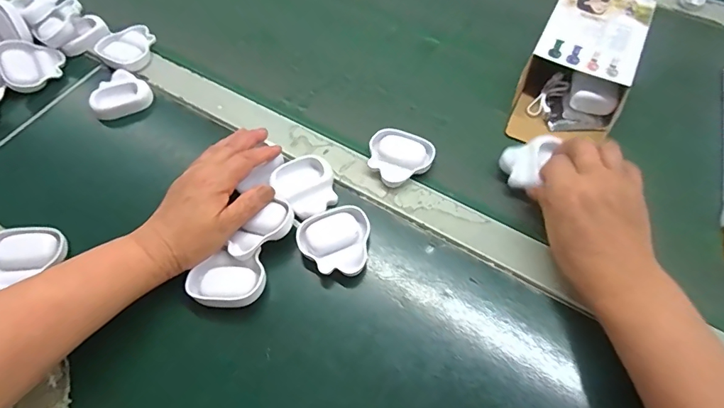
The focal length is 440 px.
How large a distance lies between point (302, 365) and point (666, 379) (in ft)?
0.821

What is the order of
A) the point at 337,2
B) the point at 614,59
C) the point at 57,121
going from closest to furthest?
the point at 614,59
the point at 57,121
the point at 337,2

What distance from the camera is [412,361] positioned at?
33.9 cm

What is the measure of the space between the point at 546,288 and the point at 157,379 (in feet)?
1.037

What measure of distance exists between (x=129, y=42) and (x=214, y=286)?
0.337 meters

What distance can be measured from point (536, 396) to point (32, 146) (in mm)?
539

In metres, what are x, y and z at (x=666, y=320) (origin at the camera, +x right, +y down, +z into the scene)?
(0.199, 0.076, 0.284)

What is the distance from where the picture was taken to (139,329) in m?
0.340

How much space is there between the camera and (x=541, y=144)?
407mm

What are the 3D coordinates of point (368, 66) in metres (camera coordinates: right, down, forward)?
(0.008, -0.159, 0.504)

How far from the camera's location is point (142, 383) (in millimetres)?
329

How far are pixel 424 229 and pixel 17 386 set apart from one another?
0.317 meters

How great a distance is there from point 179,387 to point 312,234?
157 mm

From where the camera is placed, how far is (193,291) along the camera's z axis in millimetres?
359

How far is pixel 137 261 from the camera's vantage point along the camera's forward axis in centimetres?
33.3

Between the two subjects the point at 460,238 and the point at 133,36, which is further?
the point at 133,36

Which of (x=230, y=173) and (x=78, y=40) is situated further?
(x=78, y=40)

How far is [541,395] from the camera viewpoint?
0.323 m

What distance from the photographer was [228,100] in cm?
48.6

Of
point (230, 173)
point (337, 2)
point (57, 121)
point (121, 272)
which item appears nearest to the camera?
point (121, 272)

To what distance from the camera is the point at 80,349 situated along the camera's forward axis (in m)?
0.327

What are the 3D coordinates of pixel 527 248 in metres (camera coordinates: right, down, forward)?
(0.143, 0.038, 0.378)

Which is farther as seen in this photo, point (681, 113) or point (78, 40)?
point (78, 40)
